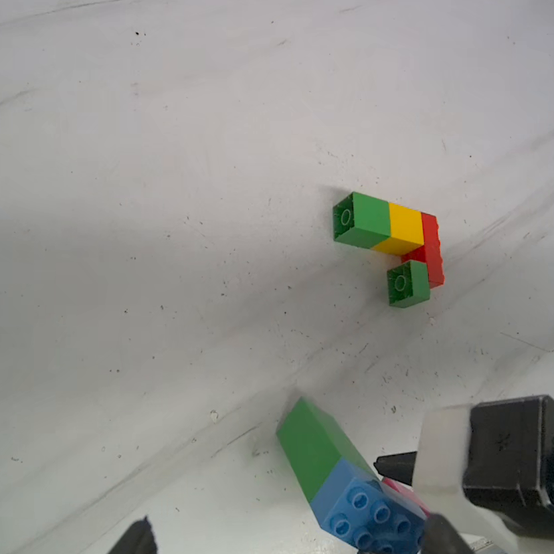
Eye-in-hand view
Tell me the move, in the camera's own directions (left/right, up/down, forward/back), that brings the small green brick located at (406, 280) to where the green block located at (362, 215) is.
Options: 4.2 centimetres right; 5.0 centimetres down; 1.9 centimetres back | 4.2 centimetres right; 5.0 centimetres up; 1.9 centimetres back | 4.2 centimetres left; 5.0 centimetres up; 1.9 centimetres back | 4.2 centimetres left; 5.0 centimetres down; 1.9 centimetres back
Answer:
4.2 centimetres left; 5.0 centimetres up; 1.9 centimetres back
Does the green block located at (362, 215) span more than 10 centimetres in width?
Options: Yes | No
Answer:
No
